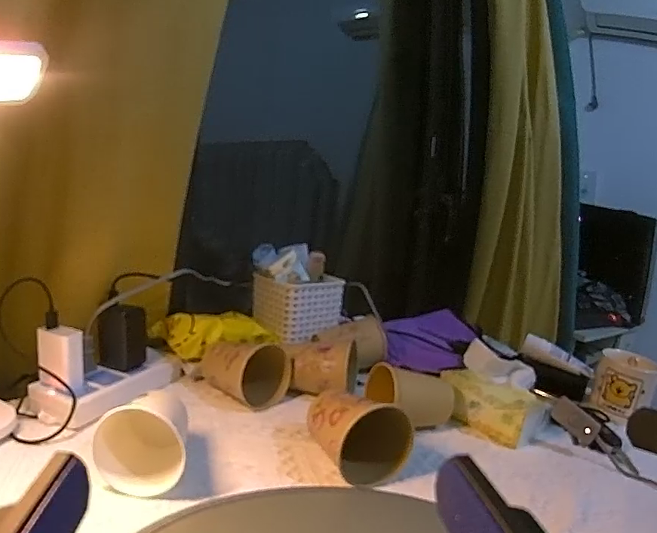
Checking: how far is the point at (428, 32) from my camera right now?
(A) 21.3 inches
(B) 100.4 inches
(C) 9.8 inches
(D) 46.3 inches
(D) 46.3 inches
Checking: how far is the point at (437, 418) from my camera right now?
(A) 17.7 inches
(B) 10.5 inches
(A) 17.7 inches
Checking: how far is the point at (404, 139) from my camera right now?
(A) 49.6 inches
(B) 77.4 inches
(A) 49.6 inches
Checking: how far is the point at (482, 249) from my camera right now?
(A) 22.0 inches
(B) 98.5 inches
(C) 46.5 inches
(C) 46.5 inches
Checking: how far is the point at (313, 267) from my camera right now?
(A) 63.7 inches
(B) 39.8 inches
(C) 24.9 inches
(C) 24.9 inches
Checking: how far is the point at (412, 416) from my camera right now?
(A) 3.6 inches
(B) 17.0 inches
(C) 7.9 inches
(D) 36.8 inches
(B) 17.0 inches
